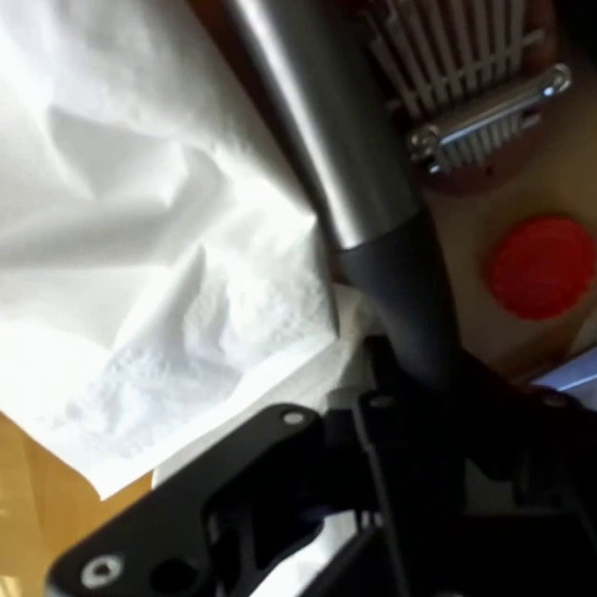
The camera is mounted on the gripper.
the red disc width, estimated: 3.3 centimetres
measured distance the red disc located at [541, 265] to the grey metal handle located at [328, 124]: 9.7 centimetres
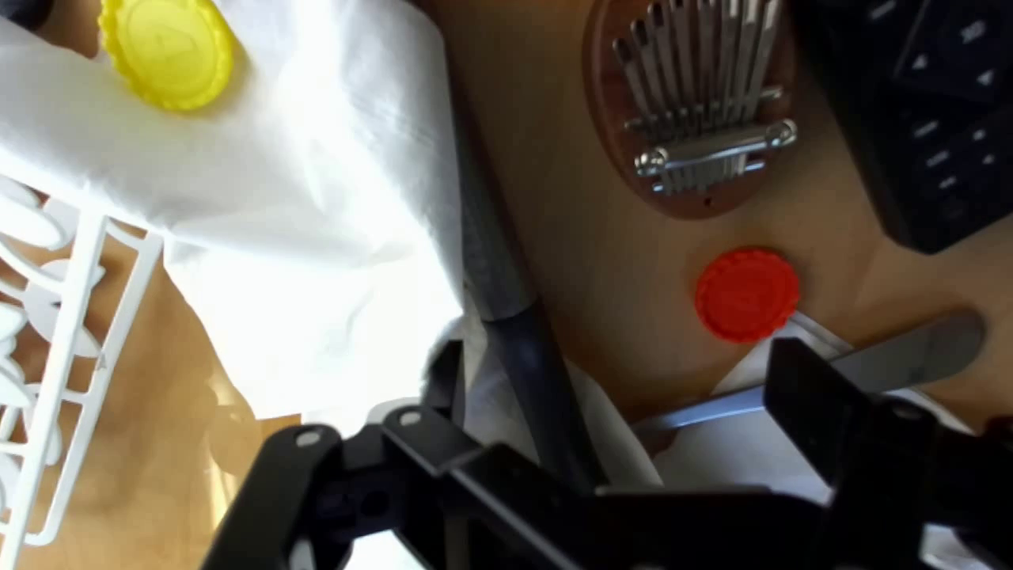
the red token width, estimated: 3.2 centimetres
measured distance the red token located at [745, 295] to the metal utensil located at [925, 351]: 6.7 centimetres
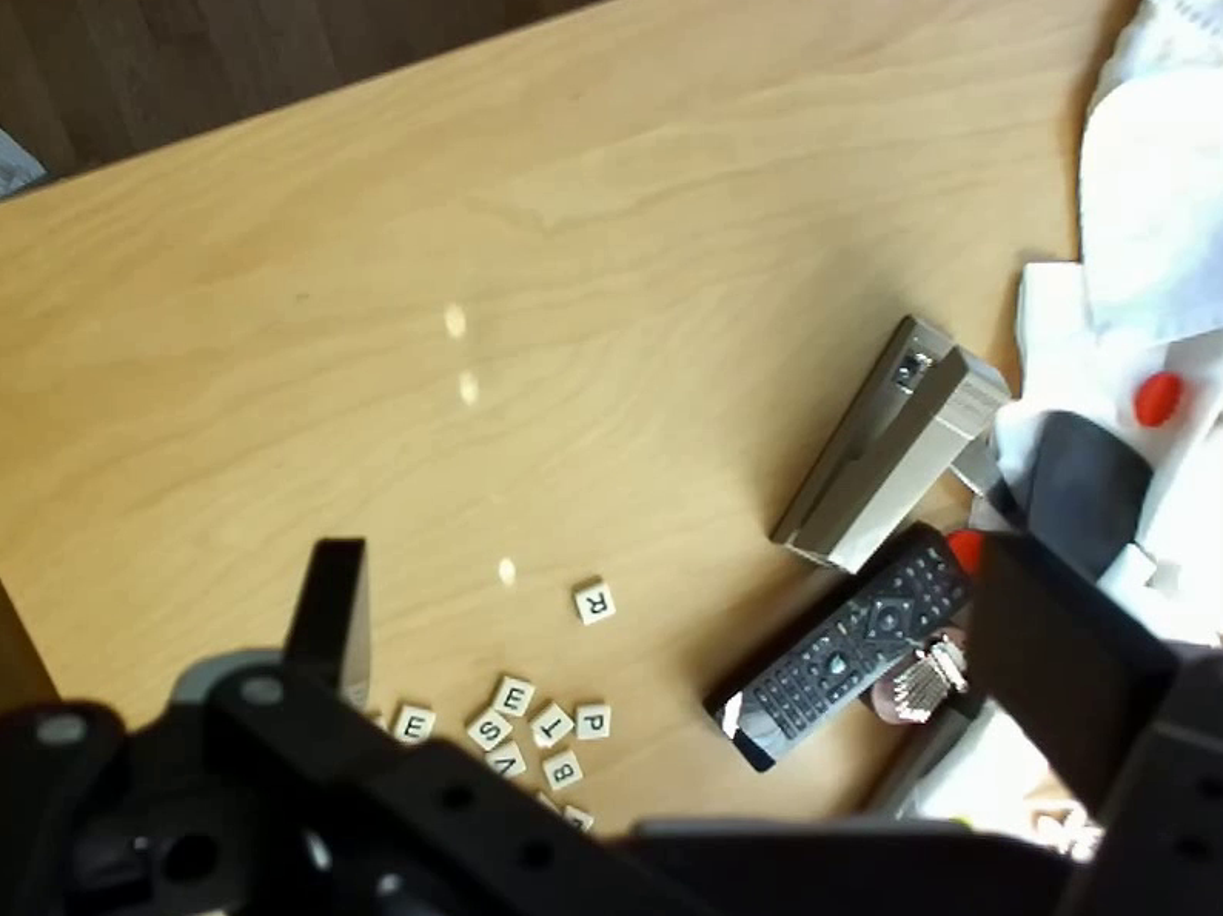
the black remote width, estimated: 5.3 centimetres
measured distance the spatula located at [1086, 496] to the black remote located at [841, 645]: 19.1 centimetres
